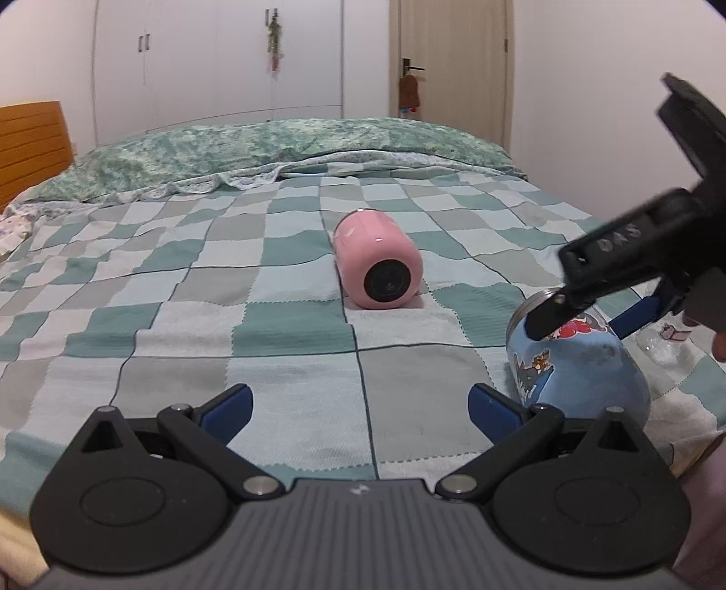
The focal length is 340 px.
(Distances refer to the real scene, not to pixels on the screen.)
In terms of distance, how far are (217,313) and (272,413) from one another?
14.6 centimetres

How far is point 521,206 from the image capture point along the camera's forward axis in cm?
66.3

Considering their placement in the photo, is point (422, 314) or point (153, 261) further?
point (153, 261)

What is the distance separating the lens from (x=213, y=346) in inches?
10.41

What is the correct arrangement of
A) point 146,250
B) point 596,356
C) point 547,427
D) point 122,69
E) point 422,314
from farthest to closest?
point 122,69
point 146,250
point 422,314
point 596,356
point 547,427

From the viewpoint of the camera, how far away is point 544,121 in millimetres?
1743

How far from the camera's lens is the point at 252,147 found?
2.996 feet

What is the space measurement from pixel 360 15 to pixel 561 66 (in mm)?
1277

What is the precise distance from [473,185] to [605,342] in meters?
0.746

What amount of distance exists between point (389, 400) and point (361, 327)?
8.2cm

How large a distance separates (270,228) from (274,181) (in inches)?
14.88

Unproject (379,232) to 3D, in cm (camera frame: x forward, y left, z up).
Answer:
(32.9, -1.8, 6.9)

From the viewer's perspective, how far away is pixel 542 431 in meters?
0.078

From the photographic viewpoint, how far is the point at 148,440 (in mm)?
81

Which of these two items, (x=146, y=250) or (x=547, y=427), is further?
(x=146, y=250)

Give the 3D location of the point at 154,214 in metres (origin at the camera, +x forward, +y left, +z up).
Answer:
(0.655, 0.471, 0.201)

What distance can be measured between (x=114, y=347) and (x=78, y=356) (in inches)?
1.77

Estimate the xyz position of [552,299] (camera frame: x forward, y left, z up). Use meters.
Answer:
(0.162, -0.103, 0.001)

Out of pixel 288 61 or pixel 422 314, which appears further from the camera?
pixel 288 61

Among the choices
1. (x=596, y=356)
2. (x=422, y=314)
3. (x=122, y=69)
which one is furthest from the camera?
(x=122, y=69)

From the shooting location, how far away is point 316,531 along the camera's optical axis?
0.049 metres

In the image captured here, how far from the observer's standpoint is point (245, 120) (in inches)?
70.14

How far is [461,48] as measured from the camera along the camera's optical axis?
1.721 m
